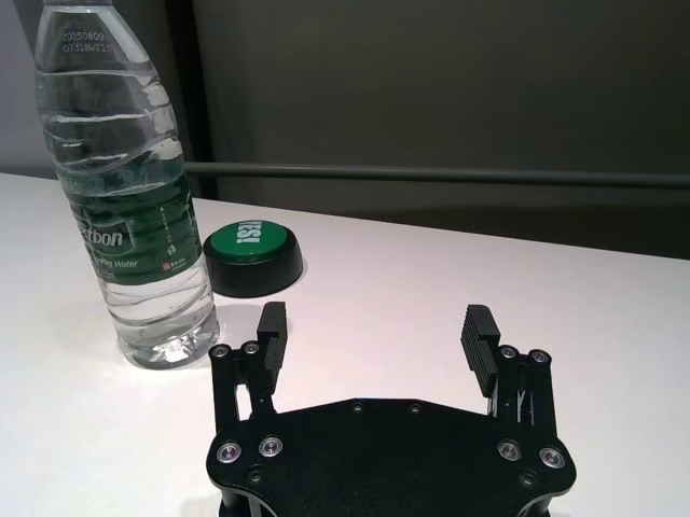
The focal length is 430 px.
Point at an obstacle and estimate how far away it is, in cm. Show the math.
Pixel: (130, 194)
Edge pixels: (65, 194), (184, 168)
Size in the image = sqrt((184 - 65)^2 + (194 - 168)^2) = 122 px
True size: about 5.7 cm
Depth = focal length * true size / size in the image = 430 * 5.7 / 122 = 20.1 cm
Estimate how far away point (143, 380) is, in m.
0.26
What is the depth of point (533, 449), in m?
0.10
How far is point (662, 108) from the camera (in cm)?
75.6
